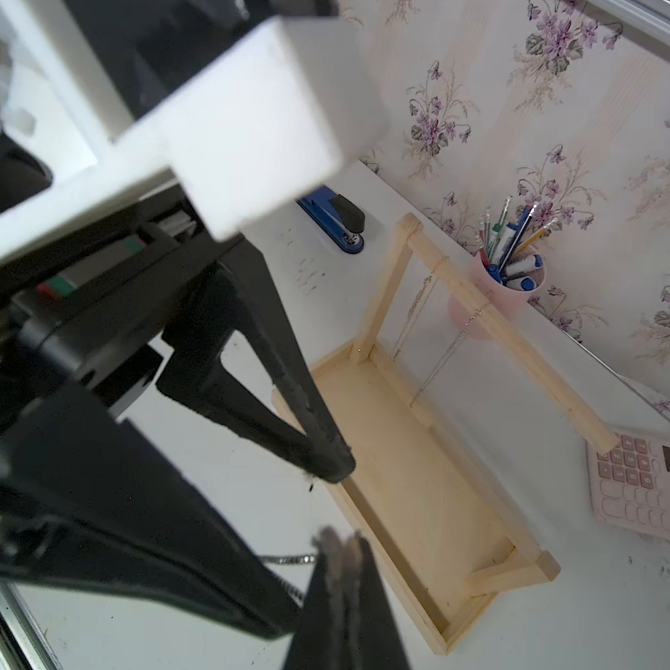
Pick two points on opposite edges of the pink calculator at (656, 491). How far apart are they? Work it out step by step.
Physical span ~ 12.4 cm
Edge pixels: (652, 533), (663, 436)
Span in pixels = sqrt((663 - 652)**2 + (533 - 436)**2) = 98 px
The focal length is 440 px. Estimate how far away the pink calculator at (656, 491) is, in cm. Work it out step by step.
Depth = focal length * physical span / span in pixels = 440 * 12.4 / 98 = 55.7 cm
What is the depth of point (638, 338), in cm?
64.7
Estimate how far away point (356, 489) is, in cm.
51.2
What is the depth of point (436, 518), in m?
0.511
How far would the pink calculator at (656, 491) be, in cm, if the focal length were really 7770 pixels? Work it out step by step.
Depth = focal length * physical span / span in pixels = 7770 * 12.4 / 98 = 983.1 cm
